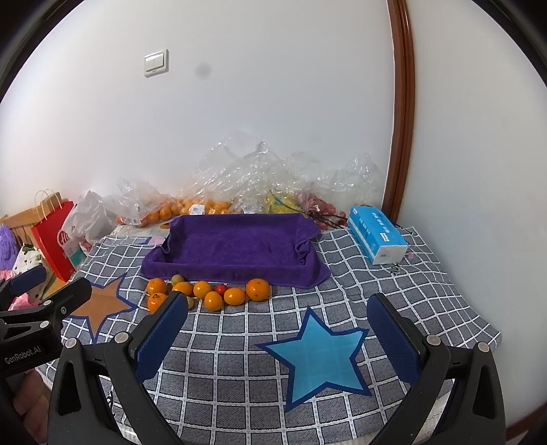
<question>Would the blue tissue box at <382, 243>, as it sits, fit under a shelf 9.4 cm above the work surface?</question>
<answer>Yep.</answer>
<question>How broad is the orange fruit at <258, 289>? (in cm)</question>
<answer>~4.2 cm.</answer>
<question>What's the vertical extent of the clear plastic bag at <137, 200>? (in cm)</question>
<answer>~14.1 cm.</answer>
